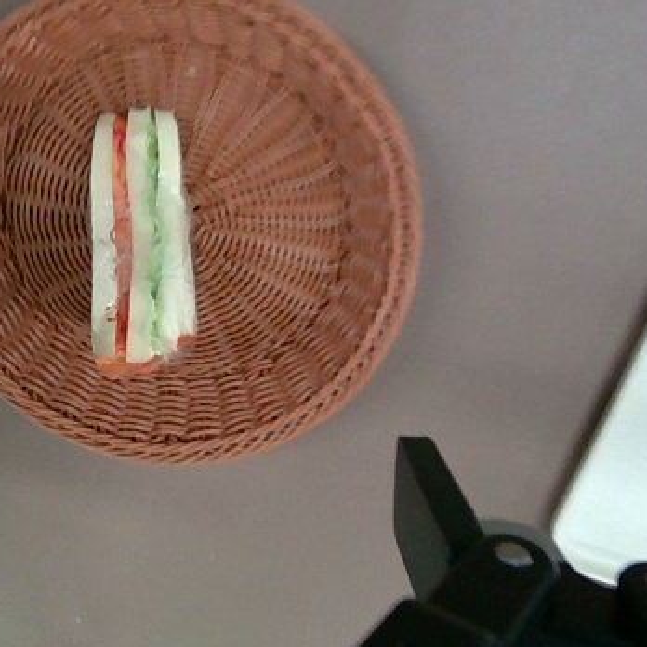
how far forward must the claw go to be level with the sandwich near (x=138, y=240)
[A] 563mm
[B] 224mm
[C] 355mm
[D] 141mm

B

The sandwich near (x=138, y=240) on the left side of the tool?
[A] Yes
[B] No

A

